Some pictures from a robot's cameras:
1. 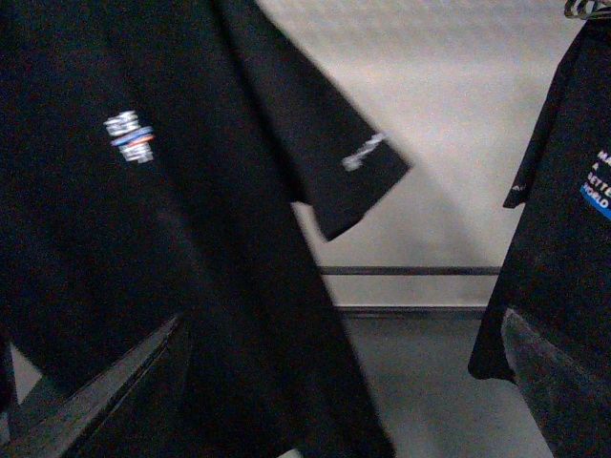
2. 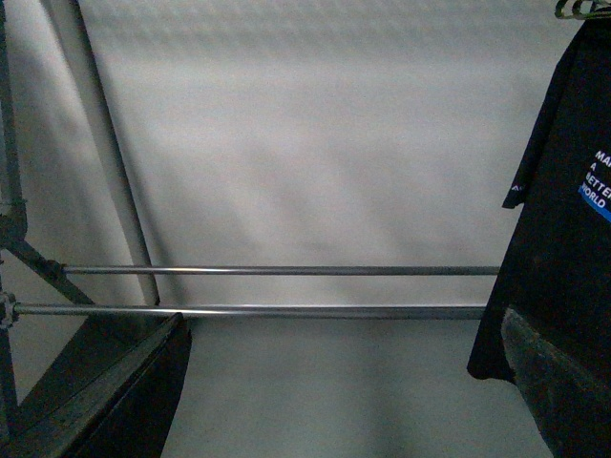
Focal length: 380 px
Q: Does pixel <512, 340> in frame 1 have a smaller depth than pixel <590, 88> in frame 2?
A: Yep.
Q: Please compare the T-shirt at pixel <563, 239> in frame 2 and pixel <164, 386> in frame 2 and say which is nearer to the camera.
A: Pixel <164, 386> in frame 2.
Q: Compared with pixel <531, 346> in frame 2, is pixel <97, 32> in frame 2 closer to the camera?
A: Nope.
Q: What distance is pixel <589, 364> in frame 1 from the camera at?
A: 0.075 m.
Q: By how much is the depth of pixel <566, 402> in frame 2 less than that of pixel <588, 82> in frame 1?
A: 0.513 m.
